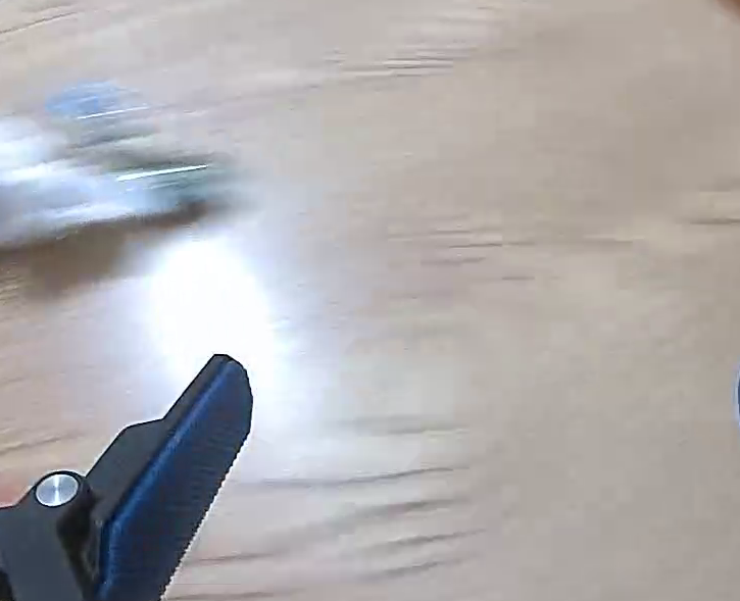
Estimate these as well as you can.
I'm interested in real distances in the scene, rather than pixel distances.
The direct distance between the point at (684, 180) and the point at (178, 87) works out to 9.8 in.
The point at (446, 299) lies at roughly 8.8 in from the camera.
The camera is separated from the point at (412, 414) by 7.9 in.
Measured from the camera, the point at (178, 87) is 11.6 in away.
Between the point at (80, 571) and the point at (117, 398), the greater distance from the camera belongs to the point at (117, 398).
